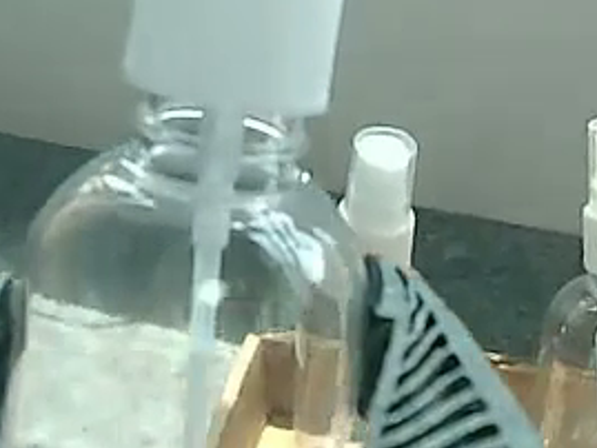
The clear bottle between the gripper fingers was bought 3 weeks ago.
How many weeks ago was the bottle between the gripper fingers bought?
It was bought 3 weeks ago.
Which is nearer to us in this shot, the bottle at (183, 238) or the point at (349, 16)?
The bottle at (183, 238).
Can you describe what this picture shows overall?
A clear bottle with a white top and a thin tube inside fills the left side of the view, with grey ribbed gripper fingers on either side of it. Behind it are more bottles with pale tops and something made of light wood. The background has a dark grey surface and a plain grey wall.
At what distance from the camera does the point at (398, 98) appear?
47.1 centimeters.
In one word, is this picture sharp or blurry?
Blurry
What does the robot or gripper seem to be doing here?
It seems to be gripping a clear bottle, perhaps to pick it up or put it down.
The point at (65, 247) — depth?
12.0 centimeters.
